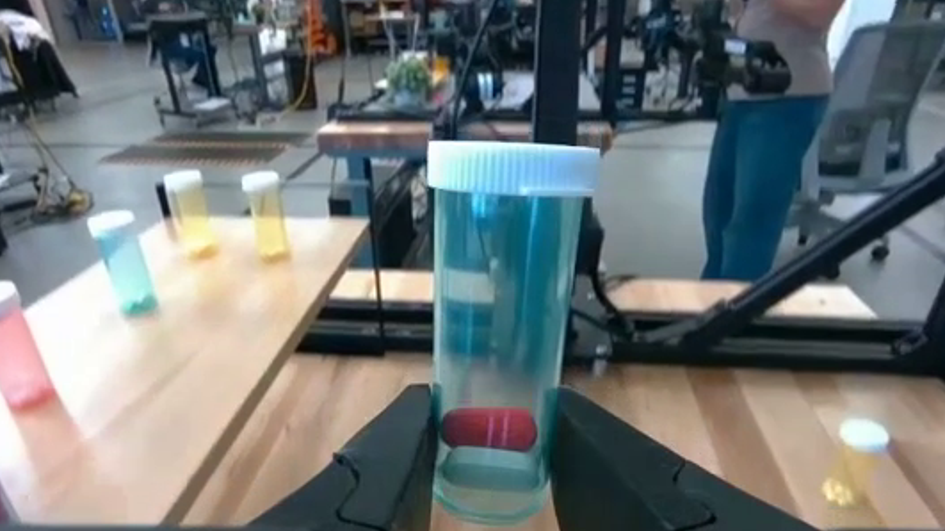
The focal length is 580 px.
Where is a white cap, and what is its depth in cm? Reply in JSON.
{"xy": [513, 168], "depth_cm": 8.3}
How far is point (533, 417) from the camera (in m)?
0.10
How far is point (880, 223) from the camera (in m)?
0.46
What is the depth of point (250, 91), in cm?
538.0
